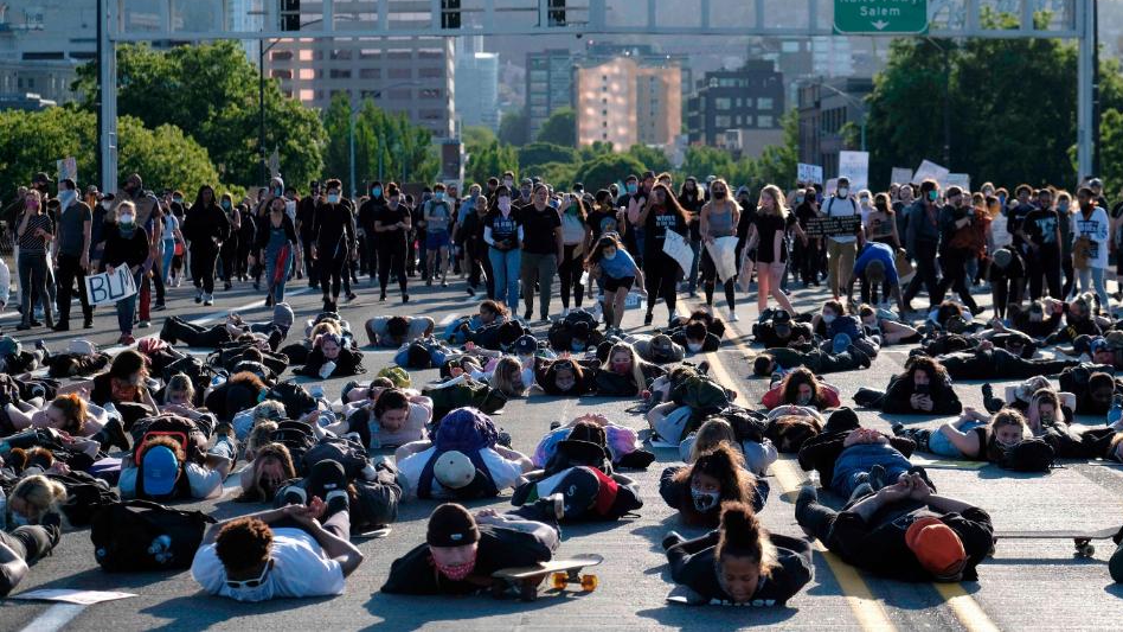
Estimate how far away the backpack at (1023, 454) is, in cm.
1268.0
